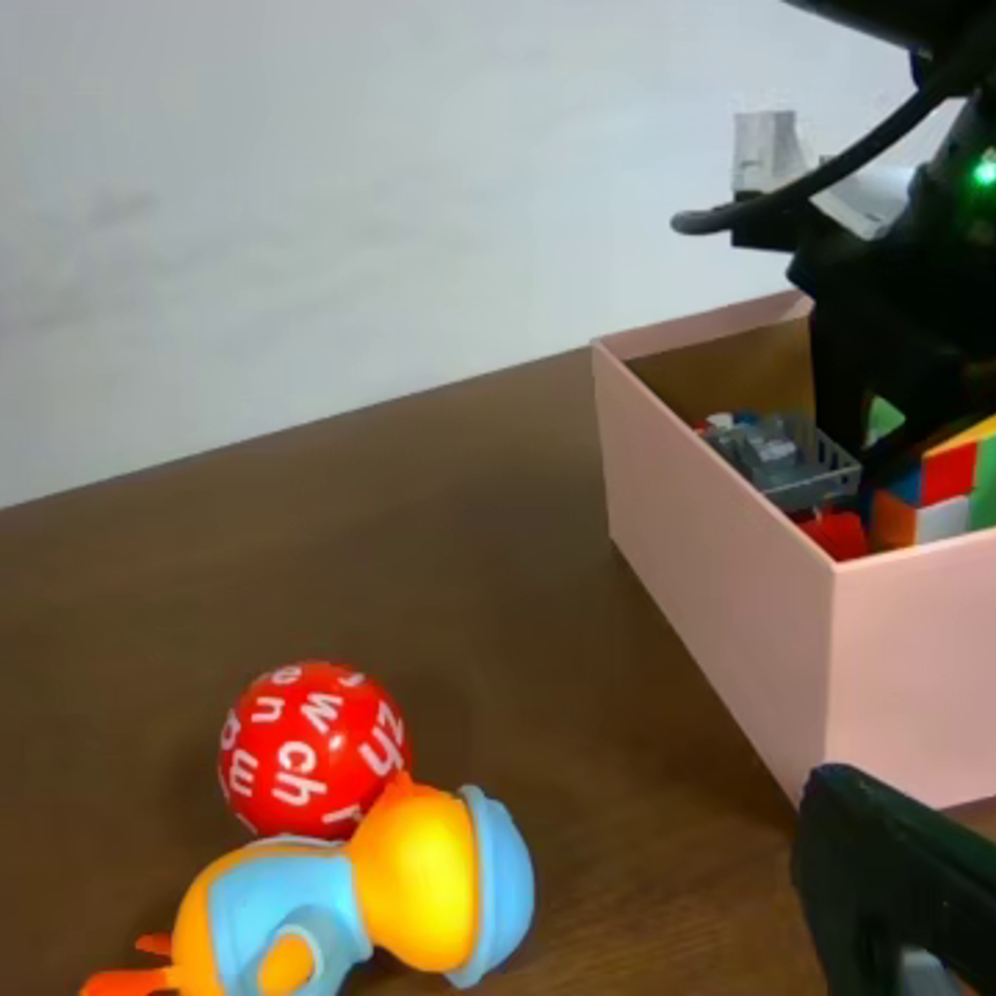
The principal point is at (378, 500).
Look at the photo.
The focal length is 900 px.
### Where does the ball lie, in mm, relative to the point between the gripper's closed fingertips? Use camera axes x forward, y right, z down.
(192, -19, 45)

